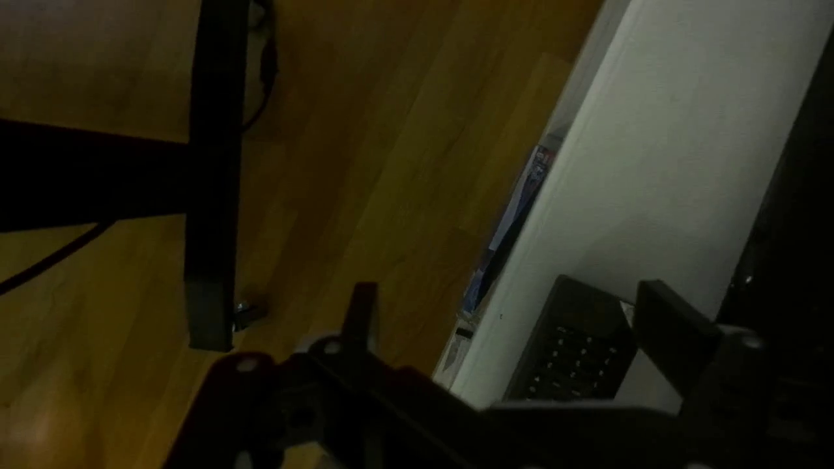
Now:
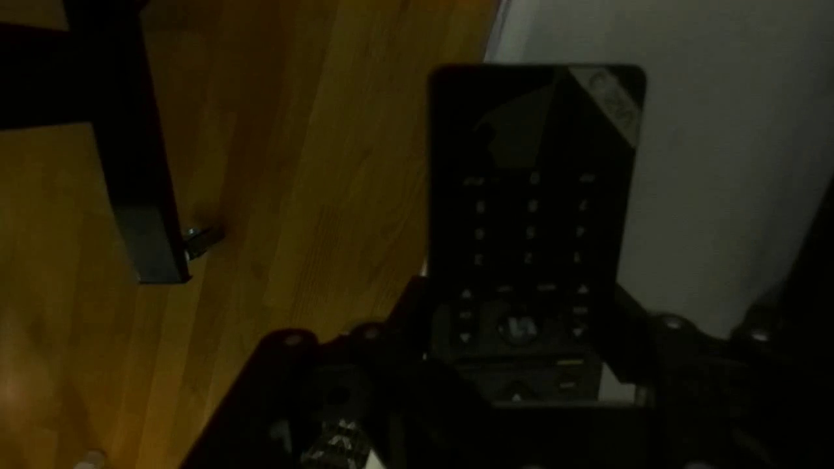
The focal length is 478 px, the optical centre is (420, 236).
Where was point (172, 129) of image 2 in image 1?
[242, 218]
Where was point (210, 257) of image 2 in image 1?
[249, 332]
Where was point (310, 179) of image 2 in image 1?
[349, 274]
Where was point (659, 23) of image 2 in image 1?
[604, 252]
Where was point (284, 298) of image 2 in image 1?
hidden
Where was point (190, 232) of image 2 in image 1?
[239, 306]
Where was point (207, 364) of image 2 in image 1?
hidden
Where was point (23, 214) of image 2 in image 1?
[101, 273]
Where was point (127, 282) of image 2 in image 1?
[173, 343]
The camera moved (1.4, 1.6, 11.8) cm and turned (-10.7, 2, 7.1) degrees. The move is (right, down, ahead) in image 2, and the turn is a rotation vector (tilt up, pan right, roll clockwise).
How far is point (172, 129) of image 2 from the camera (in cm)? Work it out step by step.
Match in image 1: (242, 218)
Lens distortion: small
Corrected for the turn = (242, 218) rotated by (10.7, -2, -7.1) degrees = (212, 151)
Parallax in x = 212 − 172 = 40 px
Pixels from centre = 212 − 420 = -208 px
Depth = (focal length × move right − pixels from centre × move ahead) ÷ parallax = (478 × 1.4 − (-208) × 11.8) ÷ 40 = (669.2 − (-2454.4)) ÷ 40 = 3123.6 ÷ 40 = 78.1 cm
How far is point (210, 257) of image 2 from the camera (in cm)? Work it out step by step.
Match in image 1: (249, 332)
Lens distortion: small
Corrected for the turn = (249, 332) rotated by (10.7, -2, -7.1) degrees = (242, 263)
Parallax in x = 242 − 210 = 32 px
Pixels from centre = 242 − 420 = -178 px
Depth = (focal length × move right − pixels from centre × move ahead) ÷ parallax = (478 × 1.4 − (-178) × 11.8) ÷ 32 = (669.2 − (-2100.4)) ÷ 32 = 2769.6 ÷ 32 = 86.5 cm
